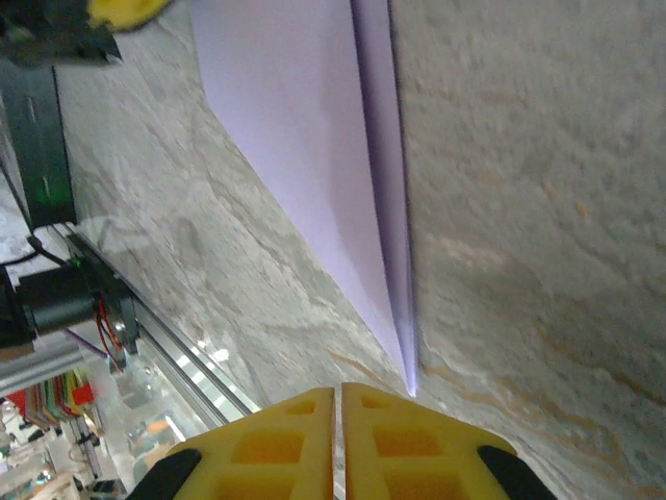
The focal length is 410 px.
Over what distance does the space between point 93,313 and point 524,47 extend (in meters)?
0.445

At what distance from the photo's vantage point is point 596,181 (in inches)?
2.86

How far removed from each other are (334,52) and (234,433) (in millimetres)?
96

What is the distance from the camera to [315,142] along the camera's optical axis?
0.125m

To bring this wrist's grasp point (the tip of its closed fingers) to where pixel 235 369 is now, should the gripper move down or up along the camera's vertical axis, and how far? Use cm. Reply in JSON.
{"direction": "down", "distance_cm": 2.9}

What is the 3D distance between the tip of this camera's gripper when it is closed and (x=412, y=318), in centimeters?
3.4

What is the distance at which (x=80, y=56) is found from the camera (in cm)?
14.0

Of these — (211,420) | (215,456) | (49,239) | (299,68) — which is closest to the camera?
(215,456)

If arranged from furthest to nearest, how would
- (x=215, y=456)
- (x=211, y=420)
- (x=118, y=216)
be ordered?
1. (x=118, y=216)
2. (x=211, y=420)
3. (x=215, y=456)

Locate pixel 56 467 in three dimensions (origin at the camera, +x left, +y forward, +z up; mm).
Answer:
(764, 1108, -596)

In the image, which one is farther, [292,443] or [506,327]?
[506,327]

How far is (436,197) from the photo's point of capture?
99mm

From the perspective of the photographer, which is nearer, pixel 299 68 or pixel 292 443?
pixel 292 443

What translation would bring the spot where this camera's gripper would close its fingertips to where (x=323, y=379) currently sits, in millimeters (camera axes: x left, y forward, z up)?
(5, 65, -15)

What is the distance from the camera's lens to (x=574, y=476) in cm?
9.1

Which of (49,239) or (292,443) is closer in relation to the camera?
(292,443)

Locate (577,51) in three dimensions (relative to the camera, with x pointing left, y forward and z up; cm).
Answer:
(-4.2, 7.0, 3.4)

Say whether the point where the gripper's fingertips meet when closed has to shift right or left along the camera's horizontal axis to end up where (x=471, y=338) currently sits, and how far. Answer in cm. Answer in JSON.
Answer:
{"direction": "right", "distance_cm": 3.3}

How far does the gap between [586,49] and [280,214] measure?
0.105 meters

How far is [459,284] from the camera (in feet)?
0.329

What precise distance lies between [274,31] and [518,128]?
0.084m

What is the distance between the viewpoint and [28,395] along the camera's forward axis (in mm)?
841

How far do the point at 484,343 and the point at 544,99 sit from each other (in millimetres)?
56

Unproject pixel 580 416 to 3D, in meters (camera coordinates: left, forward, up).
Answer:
(-0.053, 0.086, -0.036)

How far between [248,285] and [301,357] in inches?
1.64

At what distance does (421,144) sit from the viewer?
0.320 ft

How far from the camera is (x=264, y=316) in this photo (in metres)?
0.180
